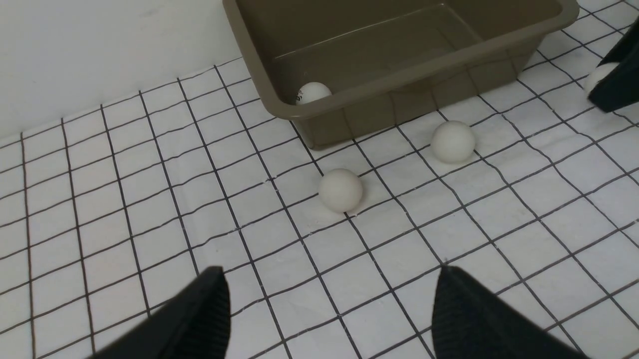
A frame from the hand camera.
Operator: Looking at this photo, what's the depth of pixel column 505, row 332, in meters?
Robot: It's 0.083m away.
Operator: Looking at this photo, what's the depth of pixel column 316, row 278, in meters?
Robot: It's 0.385m away.
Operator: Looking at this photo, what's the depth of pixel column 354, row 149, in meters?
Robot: It's 0.466m away.
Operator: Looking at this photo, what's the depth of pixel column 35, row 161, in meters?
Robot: It's 0.505m away.
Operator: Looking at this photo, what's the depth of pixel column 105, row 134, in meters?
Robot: It's 0.519m away.
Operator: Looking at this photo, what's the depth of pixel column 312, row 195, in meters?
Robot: It's 0.437m away.
